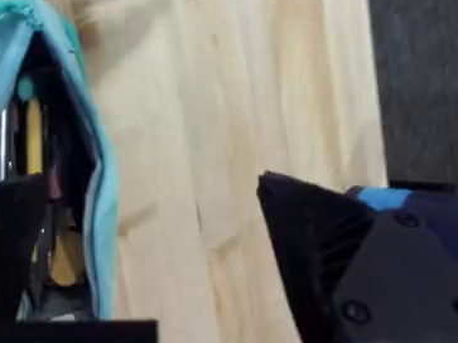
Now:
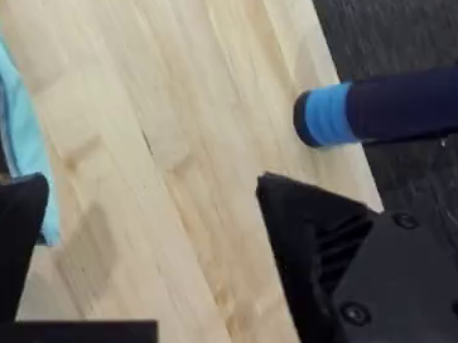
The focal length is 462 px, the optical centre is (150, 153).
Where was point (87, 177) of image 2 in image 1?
[135, 245]
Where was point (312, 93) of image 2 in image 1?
[361, 192]
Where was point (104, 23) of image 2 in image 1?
[183, 88]
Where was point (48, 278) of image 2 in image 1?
out of view
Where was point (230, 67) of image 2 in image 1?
[290, 151]
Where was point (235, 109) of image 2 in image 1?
hidden
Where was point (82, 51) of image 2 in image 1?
[157, 114]
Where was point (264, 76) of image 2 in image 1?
[320, 164]
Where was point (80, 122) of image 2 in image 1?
[140, 187]
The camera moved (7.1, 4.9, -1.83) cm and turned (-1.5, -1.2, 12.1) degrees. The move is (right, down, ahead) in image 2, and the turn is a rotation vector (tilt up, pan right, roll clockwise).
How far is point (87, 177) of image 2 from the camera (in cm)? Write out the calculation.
Same point in image 1: (135, 245)
Lens distortion: small
Corrected for the turn = (135, 245) rotated by (1.5, 1.2, -12.1) degrees = (163, 233)
Parallax in x = 163 − 87 = 76 px
Pixels from centre = 163 − 150 = 13 px
Depth = (focal length × move right − pixels from centre × move ahead) / parallax = (462 × 7.1 − 13 × (-1.83)) / 76 = (3280.2 − (-23.79)) / 76 = 3303.99 / 76 = 43.5 cm
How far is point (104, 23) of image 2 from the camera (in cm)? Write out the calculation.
Same point in image 1: (183, 88)
Lens distortion: small
Corrected for the turn = (183, 88) rotated by (1.5, 1.2, -12.1) degrees = (177, 69)
Parallax in x = 177 − 104 = 73 px
Pixels from centre = 177 − 150 = 27 px
Depth = (focal length × move right − pixels from centre × move ahead) / parallax = (462 × 7.1 − 27 × (-1.83)) / 73 = (3280.2 − (-49.41)) / 73 = 3329.61 / 73 = 45.6 cm
